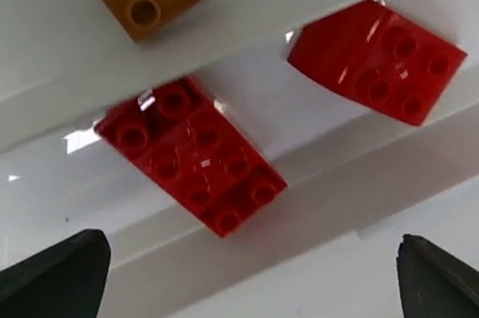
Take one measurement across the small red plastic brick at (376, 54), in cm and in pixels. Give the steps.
Real size: about 3.1 cm
Edges: (352, 99), (400, 14)
Size in the image = sqrt((400 - 352)^2 + (99 - 14)^2) = 98 px
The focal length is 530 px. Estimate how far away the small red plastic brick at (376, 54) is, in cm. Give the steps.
Depth = focal length * real size / size in the image = 530 * 3.1 / 98 = 16.8 cm
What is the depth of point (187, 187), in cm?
17.7
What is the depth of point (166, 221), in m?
0.206
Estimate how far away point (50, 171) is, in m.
0.178
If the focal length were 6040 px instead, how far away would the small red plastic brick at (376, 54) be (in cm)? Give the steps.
Depth = focal length * real size / size in the image = 6040 * 3.1 / 98 = 191.1 cm
